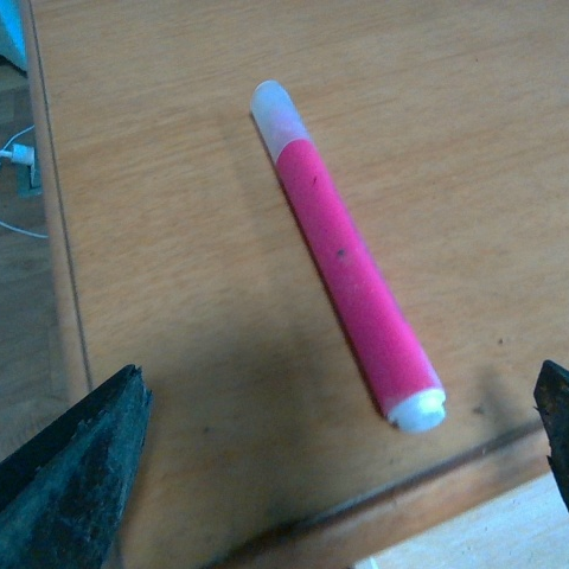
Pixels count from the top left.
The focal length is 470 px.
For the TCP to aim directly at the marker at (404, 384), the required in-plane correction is 16 mm right and 7 mm down.
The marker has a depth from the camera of 109 mm.
